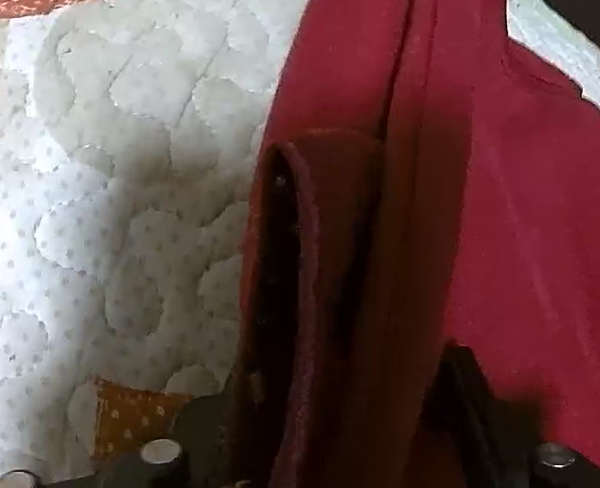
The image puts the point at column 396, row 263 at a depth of 88 millimeters.
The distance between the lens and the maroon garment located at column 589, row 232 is 167 millimeters.
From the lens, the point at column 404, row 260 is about 88 millimeters away.
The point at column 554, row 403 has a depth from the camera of 135 millimeters.
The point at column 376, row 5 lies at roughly 123 millimeters from the camera.
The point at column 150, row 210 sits 127 millimeters from the camera.
